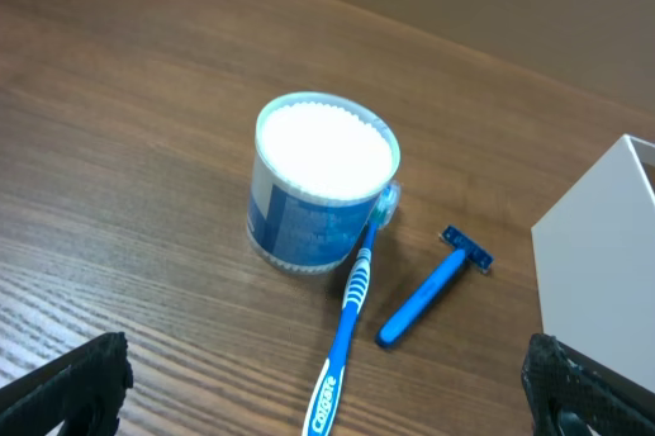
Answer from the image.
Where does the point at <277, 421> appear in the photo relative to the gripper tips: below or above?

below

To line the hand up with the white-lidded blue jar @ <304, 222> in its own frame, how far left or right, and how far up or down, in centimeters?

1.3 cm to the left; 3.3 cm down

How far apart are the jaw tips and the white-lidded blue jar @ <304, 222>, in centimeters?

about 13.1 cm

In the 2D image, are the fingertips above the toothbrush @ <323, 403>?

yes

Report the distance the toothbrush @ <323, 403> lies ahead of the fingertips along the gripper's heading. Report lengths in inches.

about 2.9 in

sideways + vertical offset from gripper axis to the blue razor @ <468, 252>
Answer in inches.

4.0 in to the right; 3.4 in down

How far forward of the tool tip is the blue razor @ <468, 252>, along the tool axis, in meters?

about 0.183 m

